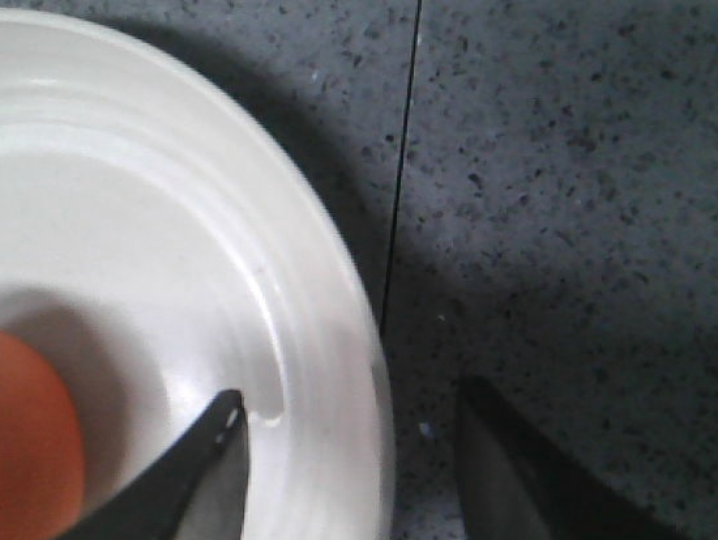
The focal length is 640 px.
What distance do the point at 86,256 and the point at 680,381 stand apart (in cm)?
15.4

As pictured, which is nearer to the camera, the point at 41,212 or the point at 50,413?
the point at 50,413

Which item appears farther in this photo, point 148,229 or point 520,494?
point 148,229

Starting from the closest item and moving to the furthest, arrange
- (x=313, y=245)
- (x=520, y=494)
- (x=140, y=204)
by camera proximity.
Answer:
(x=520, y=494)
(x=313, y=245)
(x=140, y=204)

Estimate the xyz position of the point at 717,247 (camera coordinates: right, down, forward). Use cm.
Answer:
(8.4, -0.5, 15.3)

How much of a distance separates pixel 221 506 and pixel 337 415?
0.217 feet

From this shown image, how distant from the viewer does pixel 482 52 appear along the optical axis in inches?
6.30

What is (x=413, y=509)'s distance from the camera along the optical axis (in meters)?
0.165

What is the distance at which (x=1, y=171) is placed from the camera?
177 mm

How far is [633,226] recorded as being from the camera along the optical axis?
15.6 cm

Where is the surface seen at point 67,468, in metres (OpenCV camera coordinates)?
(-0.067, 0.046, 0.149)

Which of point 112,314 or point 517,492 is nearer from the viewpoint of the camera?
point 517,492

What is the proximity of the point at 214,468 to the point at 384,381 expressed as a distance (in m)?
0.060

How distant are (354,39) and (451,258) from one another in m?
0.061

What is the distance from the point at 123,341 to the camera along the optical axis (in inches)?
6.81

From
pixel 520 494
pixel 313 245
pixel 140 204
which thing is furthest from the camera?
pixel 140 204

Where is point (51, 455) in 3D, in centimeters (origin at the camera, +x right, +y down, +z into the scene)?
(-6.9, 4.1, 14.4)

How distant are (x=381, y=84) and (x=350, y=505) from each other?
10.3 cm

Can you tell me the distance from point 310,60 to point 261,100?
16mm

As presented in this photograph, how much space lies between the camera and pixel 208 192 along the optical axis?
0.165 m

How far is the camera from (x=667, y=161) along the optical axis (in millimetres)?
155

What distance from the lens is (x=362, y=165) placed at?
164 millimetres

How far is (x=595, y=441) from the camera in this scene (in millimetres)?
158
